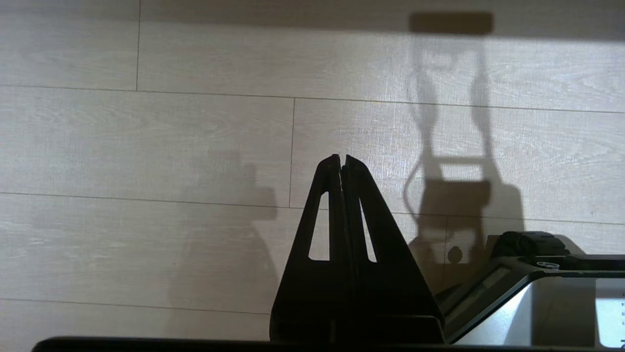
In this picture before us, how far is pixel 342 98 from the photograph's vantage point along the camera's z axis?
56.4 cm

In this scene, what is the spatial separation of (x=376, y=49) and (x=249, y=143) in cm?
27.9

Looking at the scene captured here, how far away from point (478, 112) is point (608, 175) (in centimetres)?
25.4

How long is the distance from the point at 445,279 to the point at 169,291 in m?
0.503

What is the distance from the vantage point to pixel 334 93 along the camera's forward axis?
1.852 feet

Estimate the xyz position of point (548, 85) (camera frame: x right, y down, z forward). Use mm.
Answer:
(414, -165, 553)

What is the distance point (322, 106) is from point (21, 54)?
55.7cm

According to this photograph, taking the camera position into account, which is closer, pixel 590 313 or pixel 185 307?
pixel 590 313

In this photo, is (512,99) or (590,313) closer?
(590,313)

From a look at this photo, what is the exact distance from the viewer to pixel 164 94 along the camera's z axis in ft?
1.880

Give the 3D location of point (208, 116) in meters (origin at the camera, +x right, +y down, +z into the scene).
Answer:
(-0.187, -0.113, 0.572)

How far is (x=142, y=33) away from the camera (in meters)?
0.570

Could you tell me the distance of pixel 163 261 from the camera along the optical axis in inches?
22.89

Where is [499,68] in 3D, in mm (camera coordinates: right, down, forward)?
(327, -195, 554)

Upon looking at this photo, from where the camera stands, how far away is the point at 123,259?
1.916 feet

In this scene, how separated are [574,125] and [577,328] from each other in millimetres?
388

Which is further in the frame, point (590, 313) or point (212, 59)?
point (212, 59)

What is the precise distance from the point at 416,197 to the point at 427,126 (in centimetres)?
12.6

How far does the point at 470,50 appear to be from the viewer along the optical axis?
55.4 cm

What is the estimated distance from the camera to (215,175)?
0.575m

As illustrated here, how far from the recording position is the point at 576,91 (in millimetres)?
552
